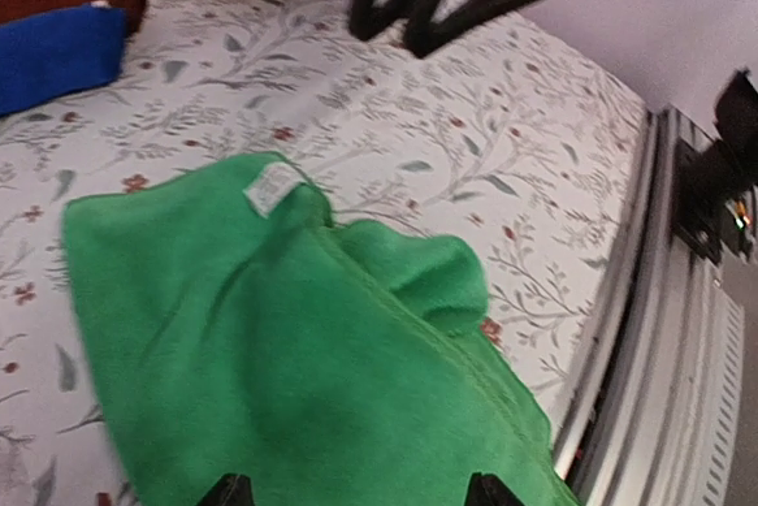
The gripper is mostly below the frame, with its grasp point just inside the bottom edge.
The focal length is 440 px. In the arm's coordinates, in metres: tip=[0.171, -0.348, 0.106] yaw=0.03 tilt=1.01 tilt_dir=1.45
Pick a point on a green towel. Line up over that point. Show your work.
Green towel: at (289, 349)
Going straight down, the gripper lands at: (311, 503)
Offset right in the picture ≈ -0.014 m
Offset up in the picture ≈ 0.061 m
Picture right, in the arm's axes = (cos(yaw), sin(yaw)) = (cos(0.03), sin(0.03)) = (1.000, 0.030)
Picture up, in the arm's axes = (-sin(yaw), cos(yaw)) = (-0.030, 1.000)
Move = offset right × picture right + offset up × picture up = -0.014 × (1.000, 0.030) + 0.061 × (-0.030, 1.000) = (-0.016, 0.061) m
Goal = tip + move = (0.171, -0.348) + (-0.016, 0.061) = (0.155, -0.287) m
Length of the move = √((-0.016)² + 0.061²) = 0.063 m
Already lined up (within 0.02 m)? 0.063 ≥ 0.02, so no
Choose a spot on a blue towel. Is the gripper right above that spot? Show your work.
Blue towel: at (5, 69)
Going straight down, the gripper lands at: (311, 503)
Offset right in the picture ≈ -0.238 m
Offset up in the picture ≈ 0.227 m
Picture right, in the arm's axes = (cos(yaw), sin(yaw)) = (cos(0.03), sin(0.03)) = (1.000, 0.030)
Picture up, in the arm's axes = (-sin(yaw), cos(yaw)) = (-0.030, 1.000)
Move = offset right × picture right + offset up × picture up = -0.238 × (1.000, 0.030) + 0.227 × (-0.030, 1.000) = (-0.245, 0.220) m
Goal = tip + move = (0.171, -0.348) + (-0.245, 0.220) = (-0.074, -0.128) m
Length of the move = √((-0.245)² + 0.220²) = 0.329 m
Lined up (within 0.02 m)? 0.329 ≥ 0.02, so no
